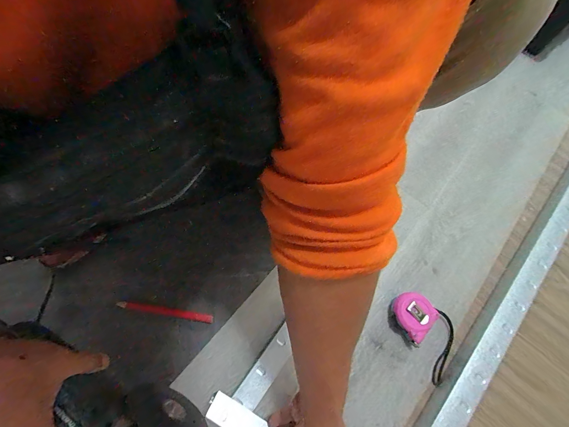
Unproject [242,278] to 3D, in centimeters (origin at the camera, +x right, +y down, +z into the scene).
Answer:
(-7.5, 11.5, 49.2)

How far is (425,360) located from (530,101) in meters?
0.73

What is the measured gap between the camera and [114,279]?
472mm

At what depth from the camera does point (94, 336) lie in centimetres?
42.9

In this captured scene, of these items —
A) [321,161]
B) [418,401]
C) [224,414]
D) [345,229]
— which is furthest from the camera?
[418,401]

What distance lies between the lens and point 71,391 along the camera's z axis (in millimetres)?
299

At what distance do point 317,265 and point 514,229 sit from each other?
55.8 centimetres

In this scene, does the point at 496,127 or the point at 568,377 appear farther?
the point at 496,127

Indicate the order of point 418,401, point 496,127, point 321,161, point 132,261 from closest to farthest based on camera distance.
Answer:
point 321,161 < point 418,401 < point 132,261 < point 496,127

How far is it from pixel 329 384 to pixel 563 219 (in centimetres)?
57.1

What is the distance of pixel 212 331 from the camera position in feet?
1.50

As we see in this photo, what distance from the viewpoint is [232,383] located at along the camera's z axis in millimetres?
432

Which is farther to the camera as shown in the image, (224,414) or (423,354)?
(423,354)

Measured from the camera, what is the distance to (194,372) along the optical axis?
1.419ft

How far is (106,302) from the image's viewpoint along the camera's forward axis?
0.46 m

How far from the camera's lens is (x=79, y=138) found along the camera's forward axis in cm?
20.0

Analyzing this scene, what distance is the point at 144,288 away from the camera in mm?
478

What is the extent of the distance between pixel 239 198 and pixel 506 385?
54.0 centimetres

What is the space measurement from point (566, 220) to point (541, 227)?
0.06 metres

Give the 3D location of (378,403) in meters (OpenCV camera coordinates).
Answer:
(0.145, 0.294, 0.428)

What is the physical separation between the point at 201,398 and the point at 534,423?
0.51 metres

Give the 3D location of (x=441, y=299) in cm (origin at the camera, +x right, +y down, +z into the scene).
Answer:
(27.8, 15.1, 48.8)

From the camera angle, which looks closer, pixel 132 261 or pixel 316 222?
pixel 316 222
